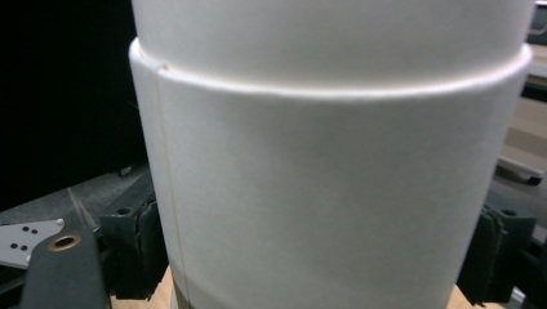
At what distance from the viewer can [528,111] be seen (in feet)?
3.634

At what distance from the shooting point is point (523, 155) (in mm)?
1173

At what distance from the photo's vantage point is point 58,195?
1355mm

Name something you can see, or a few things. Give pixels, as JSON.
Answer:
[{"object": "cup wall", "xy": [323, 213]}]

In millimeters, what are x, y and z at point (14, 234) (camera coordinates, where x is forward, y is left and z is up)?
(252, 233, -72)

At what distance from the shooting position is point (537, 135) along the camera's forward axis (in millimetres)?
1118

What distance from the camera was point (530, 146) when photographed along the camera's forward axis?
3.754 ft

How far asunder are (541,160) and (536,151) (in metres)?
0.042

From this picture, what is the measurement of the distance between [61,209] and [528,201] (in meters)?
2.335

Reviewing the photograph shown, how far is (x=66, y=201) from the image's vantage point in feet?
4.348

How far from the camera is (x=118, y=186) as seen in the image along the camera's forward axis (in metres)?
1.437

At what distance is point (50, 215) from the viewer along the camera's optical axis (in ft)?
4.101

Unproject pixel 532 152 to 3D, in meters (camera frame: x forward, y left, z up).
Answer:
(1.150, -1.075, 0.011)

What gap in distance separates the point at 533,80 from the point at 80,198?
6.531ft

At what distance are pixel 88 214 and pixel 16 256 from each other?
1.228 m
